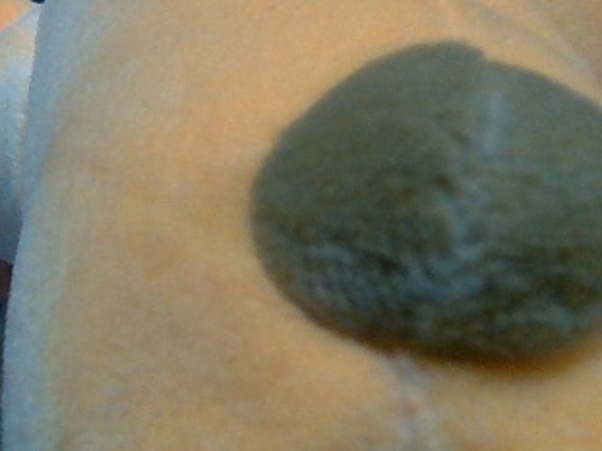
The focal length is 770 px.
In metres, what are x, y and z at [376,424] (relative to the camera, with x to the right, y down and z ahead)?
(0.005, 0.015, 0.057)

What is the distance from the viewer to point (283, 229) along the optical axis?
0.203ft

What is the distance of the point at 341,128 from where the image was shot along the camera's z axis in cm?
6.3

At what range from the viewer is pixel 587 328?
6.2 centimetres

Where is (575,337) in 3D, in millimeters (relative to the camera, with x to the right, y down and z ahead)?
(21, 9, 61)

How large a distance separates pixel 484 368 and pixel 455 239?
0.011m

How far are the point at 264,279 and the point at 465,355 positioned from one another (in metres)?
0.017

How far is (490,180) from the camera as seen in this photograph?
5.9 cm

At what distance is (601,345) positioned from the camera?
0.204ft

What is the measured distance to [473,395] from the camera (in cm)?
5.8

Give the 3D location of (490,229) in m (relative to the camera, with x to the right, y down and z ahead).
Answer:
(0.014, 0.000, 0.057)

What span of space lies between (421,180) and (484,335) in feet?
0.041

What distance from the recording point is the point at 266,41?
0.222ft

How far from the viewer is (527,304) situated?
0.192ft

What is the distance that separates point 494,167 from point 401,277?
1.1 centimetres

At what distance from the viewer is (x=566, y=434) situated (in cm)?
5.9

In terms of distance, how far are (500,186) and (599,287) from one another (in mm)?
11
